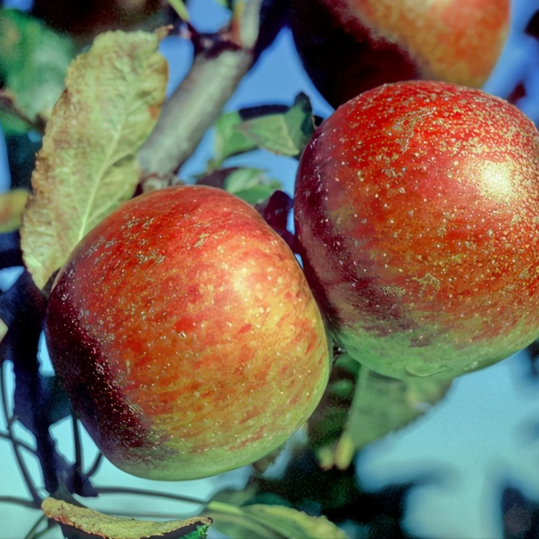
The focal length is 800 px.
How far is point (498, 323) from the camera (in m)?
0.181
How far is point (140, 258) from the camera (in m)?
0.180
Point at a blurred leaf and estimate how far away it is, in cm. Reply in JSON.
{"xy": [91, 146], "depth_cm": 21.2}
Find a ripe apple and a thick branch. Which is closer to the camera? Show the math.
Ripe apple: pixel (435, 229), depth: about 17.2 cm
Thick branch: pixel (191, 113), depth: about 24.1 cm
Compare the depths: 17.2 < 24.1
Closer to the camera: ripe apple
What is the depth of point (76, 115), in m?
0.208
